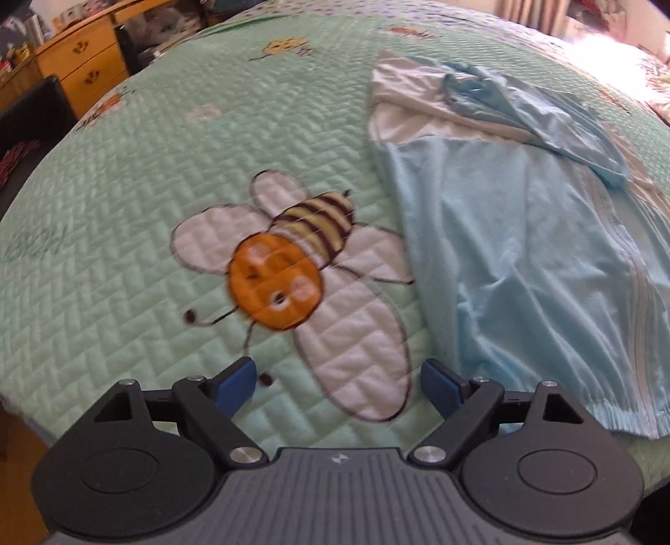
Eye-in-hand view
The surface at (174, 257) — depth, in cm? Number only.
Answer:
18.9
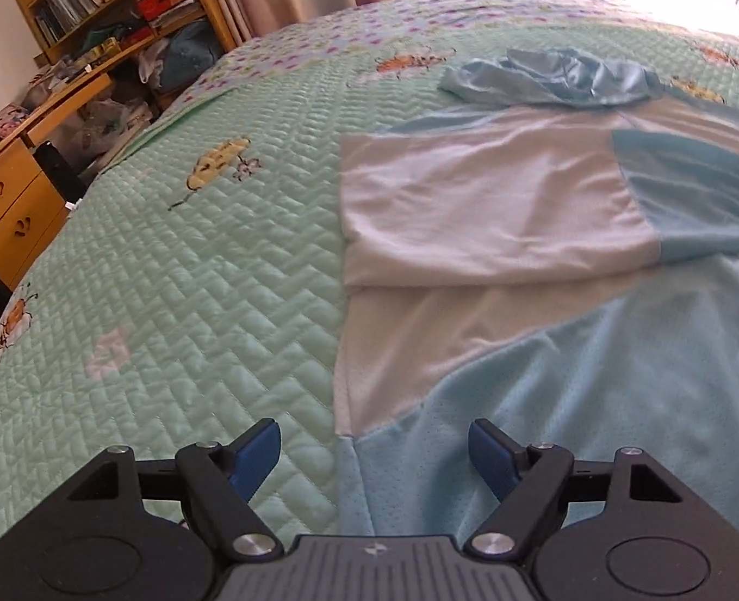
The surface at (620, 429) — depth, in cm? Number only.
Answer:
13.6
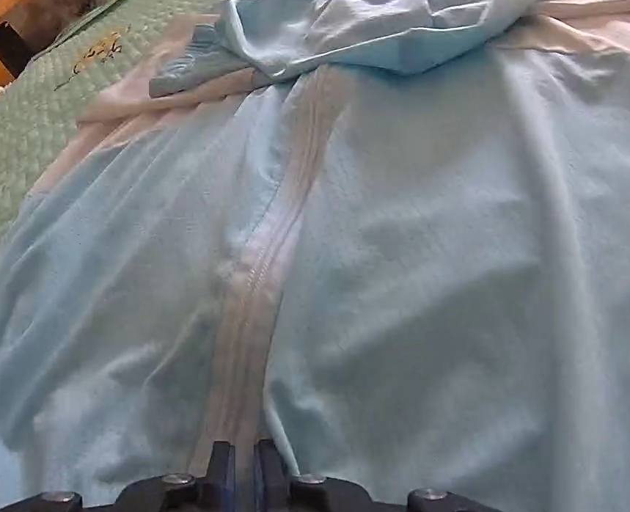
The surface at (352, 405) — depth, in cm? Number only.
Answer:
13.6
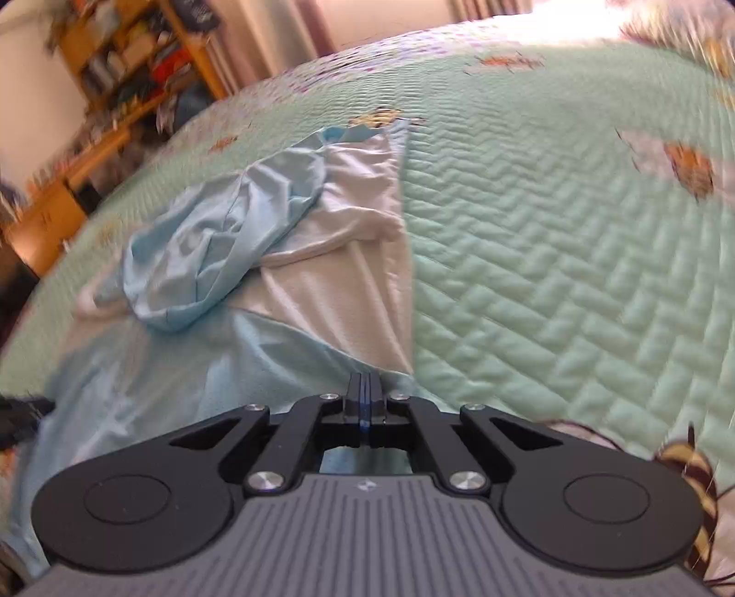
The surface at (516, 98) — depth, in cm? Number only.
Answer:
36.4
